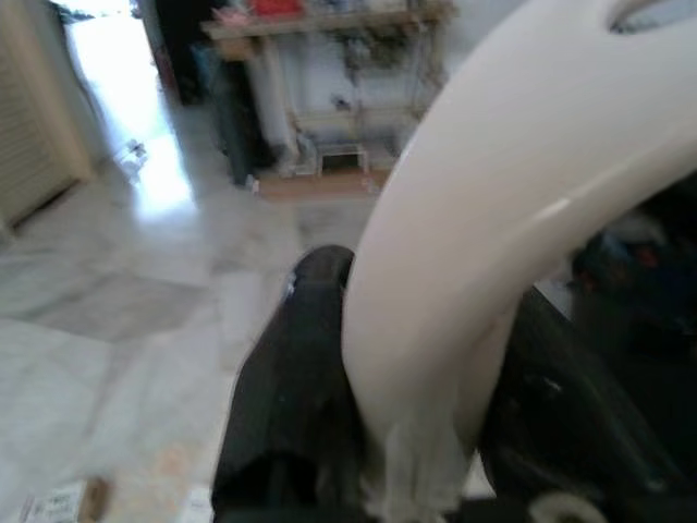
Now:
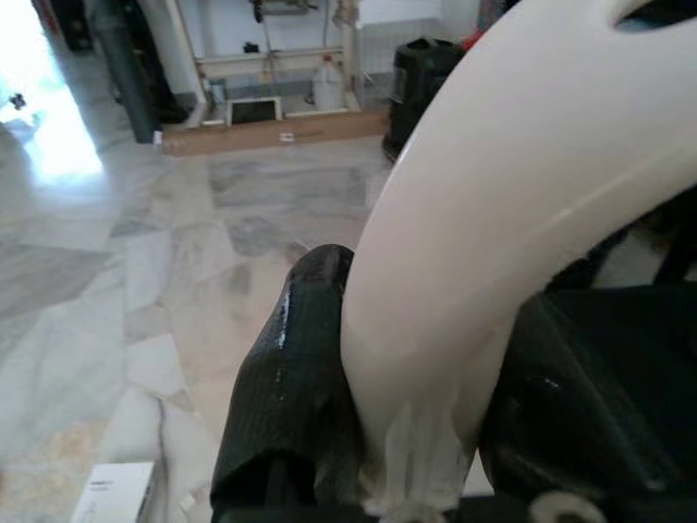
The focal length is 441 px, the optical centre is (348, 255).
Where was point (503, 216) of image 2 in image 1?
moved
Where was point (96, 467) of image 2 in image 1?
[193, 489]
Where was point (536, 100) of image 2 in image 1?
moved
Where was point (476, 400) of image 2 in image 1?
on the gripper
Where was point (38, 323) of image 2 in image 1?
[147, 347]
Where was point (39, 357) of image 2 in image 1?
[147, 379]
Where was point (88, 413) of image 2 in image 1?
[186, 436]
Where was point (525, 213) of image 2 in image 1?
moved
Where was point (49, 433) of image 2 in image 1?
[153, 450]
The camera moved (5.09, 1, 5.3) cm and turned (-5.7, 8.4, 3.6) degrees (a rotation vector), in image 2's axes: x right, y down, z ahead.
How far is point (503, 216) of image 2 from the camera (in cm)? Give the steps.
Match in image 1: it moved, so can't triangulate
Depth: about 7.5 cm
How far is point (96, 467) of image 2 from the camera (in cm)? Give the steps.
Match in image 1: (193, 489)
Lens distortion: small
With the camera's turn undone = (193, 489) rotated by (5.7, -8.4, -3.6) degrees = (140, 459)
Parallax in x = 140 - 96 = 44 px
Pixels from centre = 140 - 348 = -208 px
Depth = (focal length * move right - pixels from centre * move ahead) / parallax = (441 * 5.09 - (-208) * 5.3) / 44 = (2244.69 - (-1102.4)) / 44 = 3347.09 / 44 = 76.1 cm
